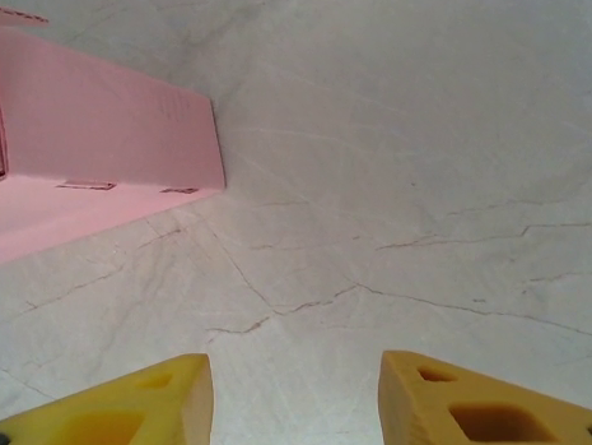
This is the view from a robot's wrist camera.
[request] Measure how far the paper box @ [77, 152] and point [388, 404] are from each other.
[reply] 10 cm
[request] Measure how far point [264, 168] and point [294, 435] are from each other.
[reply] 10 cm
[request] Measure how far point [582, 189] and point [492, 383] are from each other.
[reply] 11 cm
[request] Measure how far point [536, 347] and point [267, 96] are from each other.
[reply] 13 cm
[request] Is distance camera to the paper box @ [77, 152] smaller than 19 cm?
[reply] yep
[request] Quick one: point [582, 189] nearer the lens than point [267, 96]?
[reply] yep
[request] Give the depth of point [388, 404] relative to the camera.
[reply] 9 cm
